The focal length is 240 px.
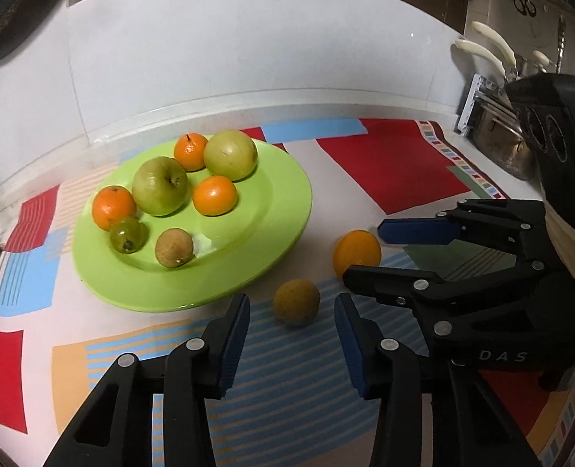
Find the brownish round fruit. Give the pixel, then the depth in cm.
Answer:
(297, 302), 12.4 cm

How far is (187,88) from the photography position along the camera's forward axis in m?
0.238

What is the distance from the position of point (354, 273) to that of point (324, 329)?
0.040 m

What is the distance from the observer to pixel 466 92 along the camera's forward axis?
0.389m

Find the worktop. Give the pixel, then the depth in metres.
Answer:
(334, 191), 0.230 metres

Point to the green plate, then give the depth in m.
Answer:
(279,222), 0.175 m

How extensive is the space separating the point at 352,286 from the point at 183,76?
28.8 cm

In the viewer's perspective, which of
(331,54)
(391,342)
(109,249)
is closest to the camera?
(391,342)

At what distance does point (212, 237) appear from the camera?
0.175m

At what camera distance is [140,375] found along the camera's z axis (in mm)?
62

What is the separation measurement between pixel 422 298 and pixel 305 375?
0.075 meters

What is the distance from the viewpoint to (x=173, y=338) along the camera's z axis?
0.406 feet

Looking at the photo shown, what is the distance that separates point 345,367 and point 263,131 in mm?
274

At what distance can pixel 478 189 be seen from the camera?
0.869 feet

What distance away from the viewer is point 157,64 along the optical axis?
19.9 centimetres

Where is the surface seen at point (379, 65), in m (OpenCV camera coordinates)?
(0.146, -0.270, 0.299)

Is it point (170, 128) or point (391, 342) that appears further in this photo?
point (170, 128)

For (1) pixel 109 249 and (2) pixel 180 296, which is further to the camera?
(1) pixel 109 249

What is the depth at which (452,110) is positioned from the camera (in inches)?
16.41

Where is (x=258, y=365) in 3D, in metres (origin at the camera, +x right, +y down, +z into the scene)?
(-0.016, 0.073, 0.118)
